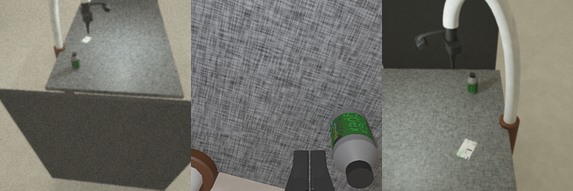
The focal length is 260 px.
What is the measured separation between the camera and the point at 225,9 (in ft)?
1.089

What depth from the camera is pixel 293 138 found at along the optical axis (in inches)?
16.11

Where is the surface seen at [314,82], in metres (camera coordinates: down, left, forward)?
(-0.017, -0.038, 0.365)

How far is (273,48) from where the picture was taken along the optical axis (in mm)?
348

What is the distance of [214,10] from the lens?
1.095 ft

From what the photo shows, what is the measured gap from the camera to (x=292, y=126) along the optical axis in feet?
1.311

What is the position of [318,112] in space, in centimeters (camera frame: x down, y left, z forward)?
(2.5, -4.8, 38.5)

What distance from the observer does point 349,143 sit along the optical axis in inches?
12.09

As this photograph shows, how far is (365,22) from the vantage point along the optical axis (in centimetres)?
32.2

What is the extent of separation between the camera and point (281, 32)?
0.337 meters

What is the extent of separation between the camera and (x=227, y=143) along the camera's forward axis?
1.390ft

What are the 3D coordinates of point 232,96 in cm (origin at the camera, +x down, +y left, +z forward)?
(0.1, 7.7, 38.6)
